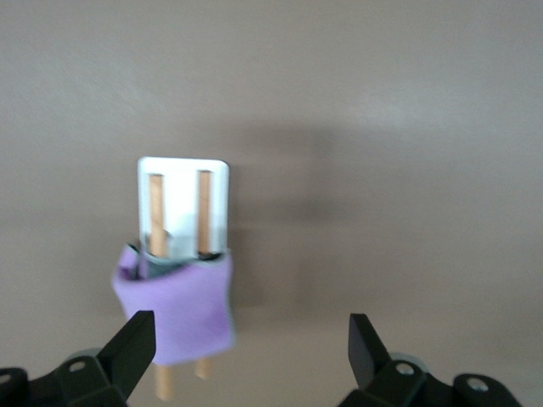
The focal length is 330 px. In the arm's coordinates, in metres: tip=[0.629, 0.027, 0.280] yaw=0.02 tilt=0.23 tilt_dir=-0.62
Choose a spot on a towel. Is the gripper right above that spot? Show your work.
Towel: pixel (176, 306)
Spot straight below the gripper: (227, 209)
Offset right in the image: about -0.057 m
Offset up in the image: about -0.063 m
Image right, in the arm's axes = (cos(yaw), sin(yaw)) = (cos(0.02), sin(0.02)) = (1.000, 0.020)
Image up, in the arm's axes = (-sin(yaw), cos(yaw)) = (-0.020, 1.000)
Move = offset right * image right + offset up * image up = -0.057 * (1.000, 0.020) + (-0.063) * (-0.020, 1.000) = (-0.056, -0.064) m
Target = tip + move = (0.629, 0.027) + (-0.056, -0.064) = (0.573, -0.037) m
Length of the move = sqrt((-0.056)^2 + (-0.064)^2) = 0.085 m
Lined up (within 0.02 m)? 0.085 >= 0.02, so no
